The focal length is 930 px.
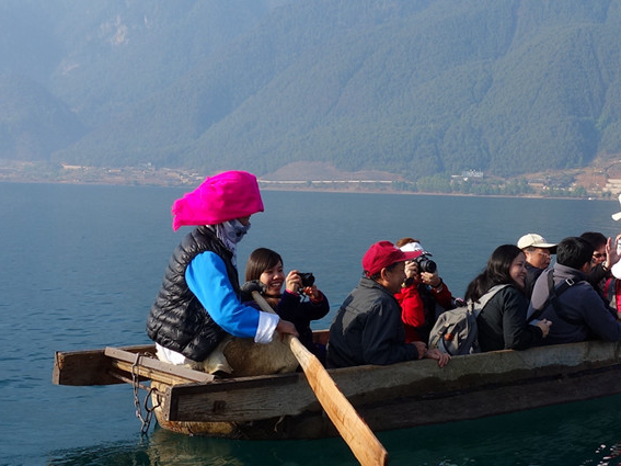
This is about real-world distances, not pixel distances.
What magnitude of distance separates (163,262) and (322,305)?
29093mm

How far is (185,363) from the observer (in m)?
9.95

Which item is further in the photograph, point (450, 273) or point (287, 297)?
point (450, 273)

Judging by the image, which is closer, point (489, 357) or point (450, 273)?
point (489, 357)

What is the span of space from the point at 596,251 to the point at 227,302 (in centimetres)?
579

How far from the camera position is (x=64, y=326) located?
70.6 feet

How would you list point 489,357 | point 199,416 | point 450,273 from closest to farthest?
point 199,416
point 489,357
point 450,273

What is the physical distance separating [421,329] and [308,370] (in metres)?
2.81

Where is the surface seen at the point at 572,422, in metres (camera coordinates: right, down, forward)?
(3.32, 2.38, 11.81)

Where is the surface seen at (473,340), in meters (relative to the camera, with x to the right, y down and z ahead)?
(1.94, 1.26, 11.06)

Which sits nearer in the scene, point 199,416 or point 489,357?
point 199,416

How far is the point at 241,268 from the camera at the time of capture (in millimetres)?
45513

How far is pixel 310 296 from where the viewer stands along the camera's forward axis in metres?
10.8

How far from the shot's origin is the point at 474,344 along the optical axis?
36.6 ft

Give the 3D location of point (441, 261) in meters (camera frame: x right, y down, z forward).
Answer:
(5.54, 1.18, 38.89)

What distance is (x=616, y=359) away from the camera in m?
12.2

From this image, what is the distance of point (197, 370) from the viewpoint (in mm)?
9764

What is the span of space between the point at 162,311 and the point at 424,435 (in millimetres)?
3553

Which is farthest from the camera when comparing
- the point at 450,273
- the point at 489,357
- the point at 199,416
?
the point at 450,273

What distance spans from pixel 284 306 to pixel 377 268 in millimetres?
1207

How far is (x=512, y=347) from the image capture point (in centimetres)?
1114

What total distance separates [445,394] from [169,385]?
3159 millimetres

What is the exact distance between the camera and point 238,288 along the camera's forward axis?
9418 mm
